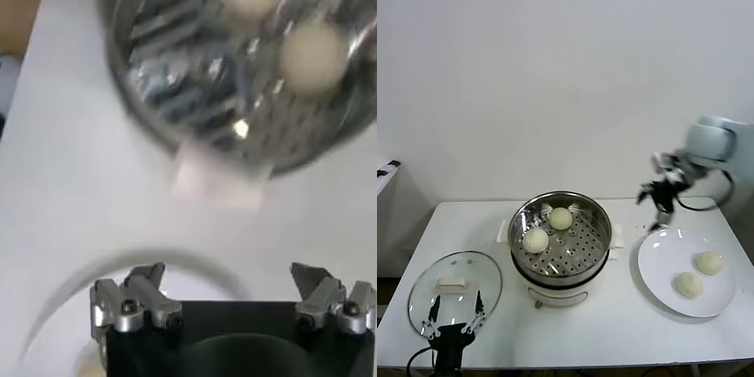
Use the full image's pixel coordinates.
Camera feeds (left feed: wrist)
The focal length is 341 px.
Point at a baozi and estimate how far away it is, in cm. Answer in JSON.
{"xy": [311, 56], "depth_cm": 34.9}
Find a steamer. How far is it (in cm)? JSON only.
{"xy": [190, 93], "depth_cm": 35.4}
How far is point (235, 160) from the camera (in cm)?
30.0
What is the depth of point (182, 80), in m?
0.355
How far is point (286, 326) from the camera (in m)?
0.149
